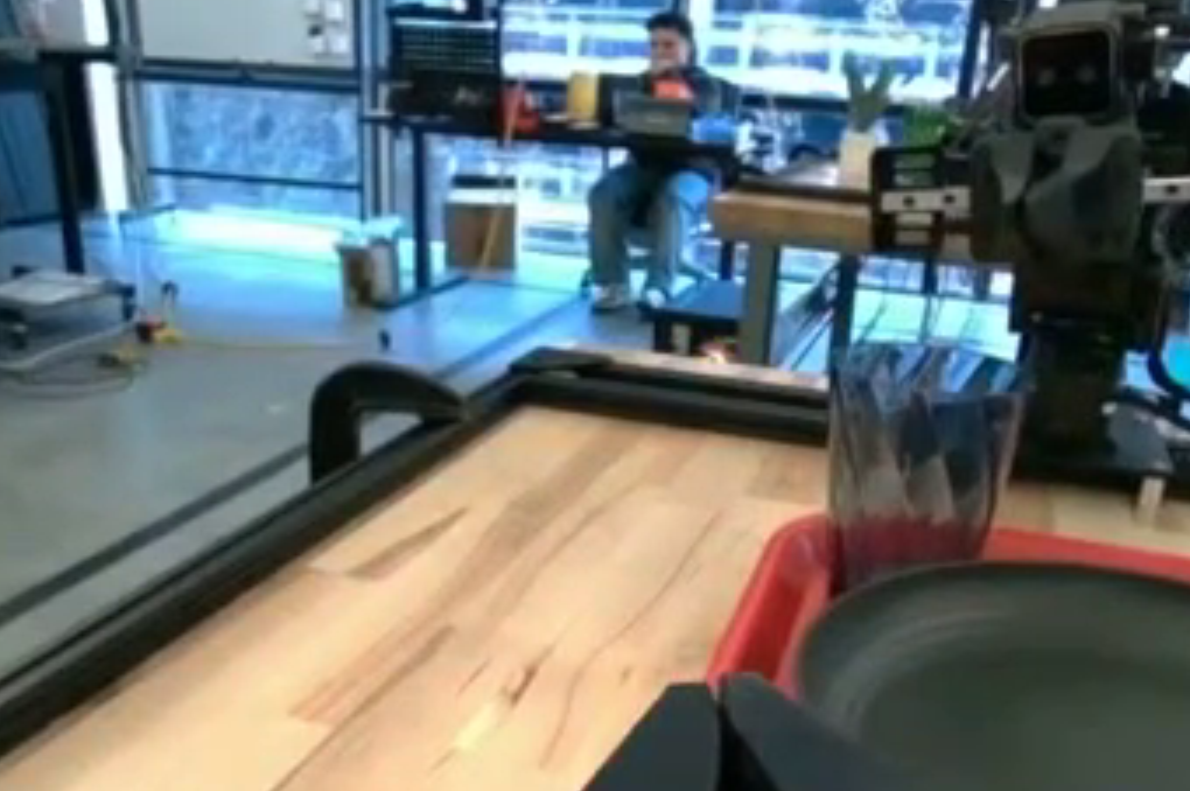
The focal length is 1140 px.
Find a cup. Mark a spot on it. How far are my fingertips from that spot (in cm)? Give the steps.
Where the fingertips would meet: at (711, 728), depth: about 11.0 cm
Cup: at (925, 400), depth: about 48.0 cm
Forward = object depth - fingertip depth = 48.0 - 11.0 = 37.0 cm
Right of the fingertips: about 12.5 cm
Down from the fingertips: about -7.4 cm
Total distance = sqrt(forward^2 + right^2 + down^2) = sqrt(37.0^2 + 12.5^2 + (-7.4)^2) = 39.7 cm
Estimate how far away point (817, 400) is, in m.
0.801
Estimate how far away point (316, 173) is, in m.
4.771
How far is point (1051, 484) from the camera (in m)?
0.709
